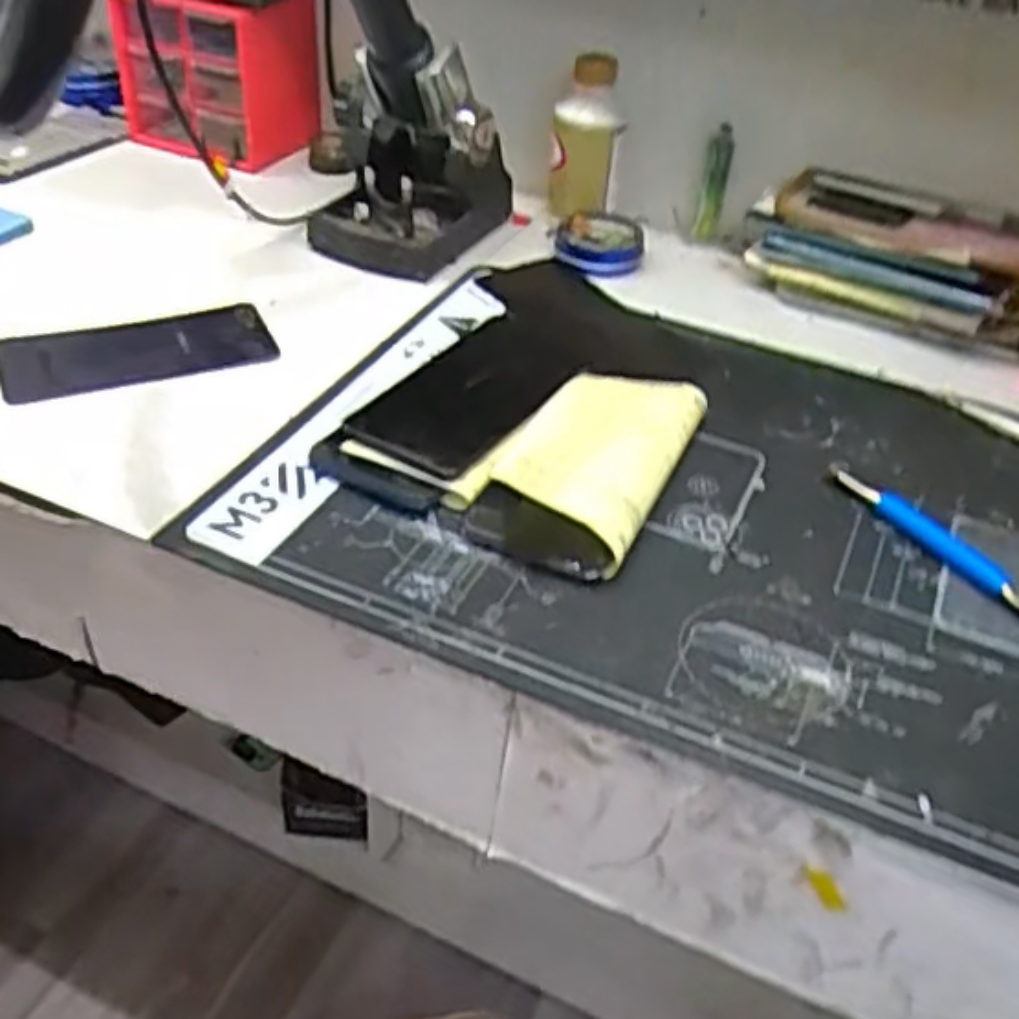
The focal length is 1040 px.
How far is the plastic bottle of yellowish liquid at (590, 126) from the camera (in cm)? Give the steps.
Endpoints: (593, 51), (582, 212)
Physical size ≈ 11.7 cm
Apparent size = √((593 - 582)² + (212 - 51)²) = 161 px
Depth = focal length · physical size / apparent size = 1040 · 11.7 / 161 = 75.6 cm
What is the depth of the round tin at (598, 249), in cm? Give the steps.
Endpoints: (553, 244), (644, 244)
Physical size ≈ 6.5 cm
Apparent size = 644 - 553 = 91 px
Depth = focal length · physical size / apparent size = 1040 · 6.5 / 91 = 74.3 cm
